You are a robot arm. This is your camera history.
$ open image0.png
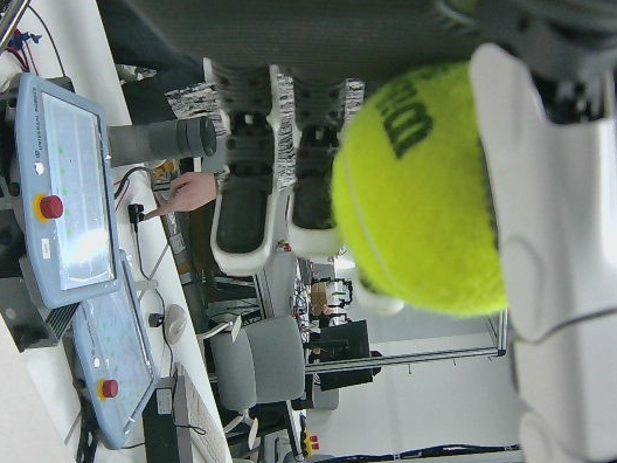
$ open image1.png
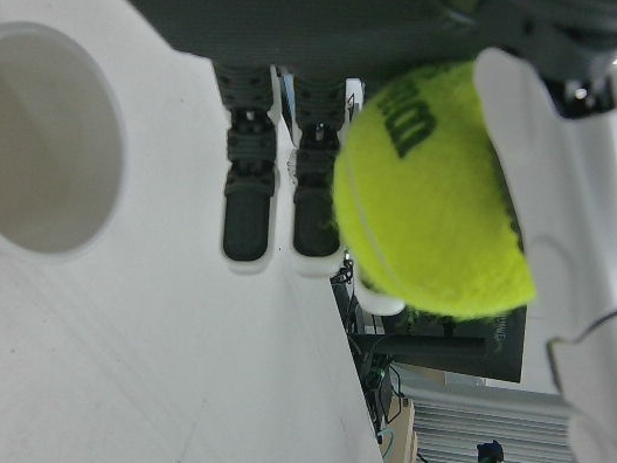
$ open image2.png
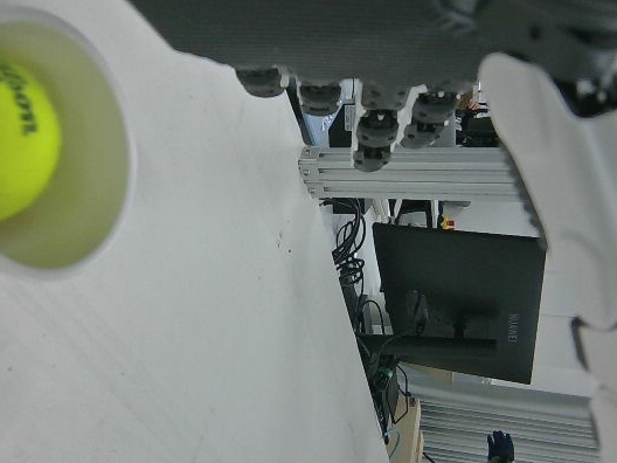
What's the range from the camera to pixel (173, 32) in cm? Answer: 8.9
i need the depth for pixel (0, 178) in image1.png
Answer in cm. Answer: 28.0
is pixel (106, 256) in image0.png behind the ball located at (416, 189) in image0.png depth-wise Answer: Yep.
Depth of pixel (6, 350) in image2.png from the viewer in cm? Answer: 29.0
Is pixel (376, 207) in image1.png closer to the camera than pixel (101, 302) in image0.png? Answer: Yep.
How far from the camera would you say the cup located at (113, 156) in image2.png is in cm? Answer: 24.8
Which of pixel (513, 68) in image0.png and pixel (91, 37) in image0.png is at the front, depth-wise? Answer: pixel (513, 68) in image0.png
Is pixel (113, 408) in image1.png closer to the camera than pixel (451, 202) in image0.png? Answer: Nope.
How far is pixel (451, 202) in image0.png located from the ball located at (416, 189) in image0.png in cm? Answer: 0.7
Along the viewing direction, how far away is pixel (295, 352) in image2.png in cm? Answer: 71.2
